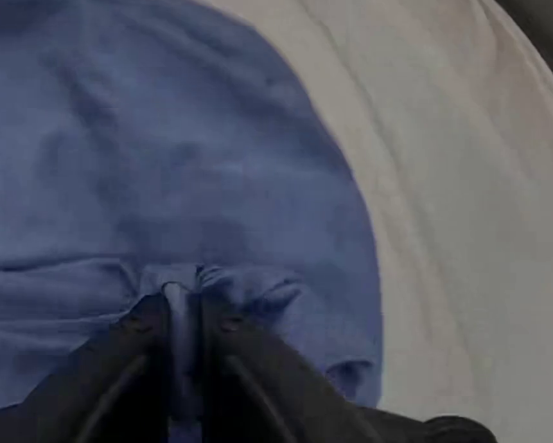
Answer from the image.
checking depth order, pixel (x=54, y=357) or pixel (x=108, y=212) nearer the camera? pixel (x=54, y=357)
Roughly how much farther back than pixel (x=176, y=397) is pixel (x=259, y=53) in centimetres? 8.9 centimetres
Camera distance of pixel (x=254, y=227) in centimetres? 13.4 centimetres
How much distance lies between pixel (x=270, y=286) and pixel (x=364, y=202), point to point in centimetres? 6.5 centimetres
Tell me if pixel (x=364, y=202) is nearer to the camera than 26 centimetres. yes
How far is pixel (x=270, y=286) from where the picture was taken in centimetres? 12.4 centimetres
